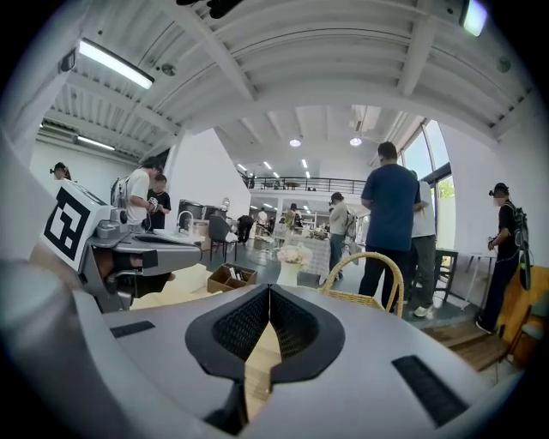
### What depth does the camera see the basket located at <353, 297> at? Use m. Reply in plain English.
Approximately 0.26 m.

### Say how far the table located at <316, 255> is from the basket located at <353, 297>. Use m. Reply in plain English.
~1.60 m

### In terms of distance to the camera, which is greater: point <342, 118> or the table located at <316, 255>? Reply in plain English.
My answer is point <342, 118>.

